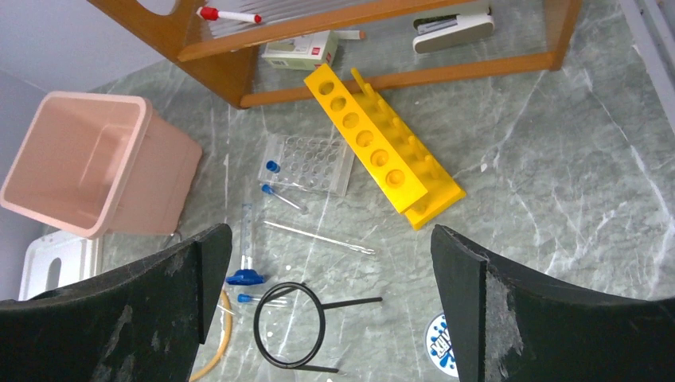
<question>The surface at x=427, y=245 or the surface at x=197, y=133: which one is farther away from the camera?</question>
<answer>the surface at x=197, y=133</answer>
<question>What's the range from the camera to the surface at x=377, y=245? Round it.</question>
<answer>~46 cm</answer>
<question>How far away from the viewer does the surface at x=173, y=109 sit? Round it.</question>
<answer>~69 cm</answer>
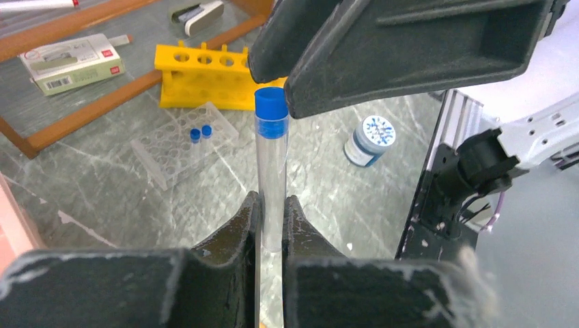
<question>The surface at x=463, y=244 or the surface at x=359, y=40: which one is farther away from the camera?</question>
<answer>the surface at x=463, y=244</answer>
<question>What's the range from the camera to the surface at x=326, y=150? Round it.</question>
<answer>~52 cm</answer>
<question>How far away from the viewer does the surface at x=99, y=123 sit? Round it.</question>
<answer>~44 cm</answer>
